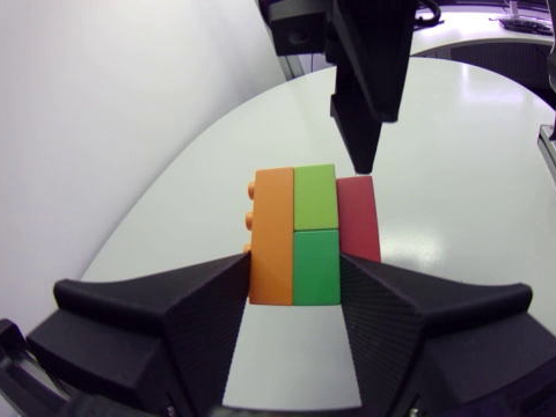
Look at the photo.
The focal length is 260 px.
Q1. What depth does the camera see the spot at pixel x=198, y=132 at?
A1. 82.5 cm

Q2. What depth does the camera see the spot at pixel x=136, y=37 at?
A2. 55.8 cm

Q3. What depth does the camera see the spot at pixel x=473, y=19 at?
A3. 88.5 cm

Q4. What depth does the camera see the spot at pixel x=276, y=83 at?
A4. 119.4 cm

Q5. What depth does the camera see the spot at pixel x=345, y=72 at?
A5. 19.1 cm

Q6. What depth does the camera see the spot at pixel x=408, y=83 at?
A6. 54.0 cm

